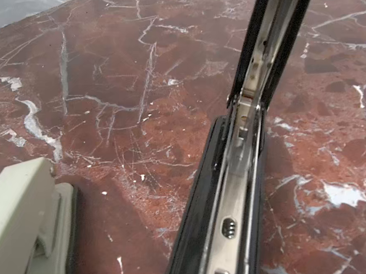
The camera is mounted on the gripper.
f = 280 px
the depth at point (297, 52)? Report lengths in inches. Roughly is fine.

10

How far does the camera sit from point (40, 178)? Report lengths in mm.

156

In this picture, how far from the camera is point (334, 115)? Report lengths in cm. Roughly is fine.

19

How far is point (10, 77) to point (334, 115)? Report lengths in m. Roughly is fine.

0.34

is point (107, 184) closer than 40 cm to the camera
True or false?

True.

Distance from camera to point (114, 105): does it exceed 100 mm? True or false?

True.

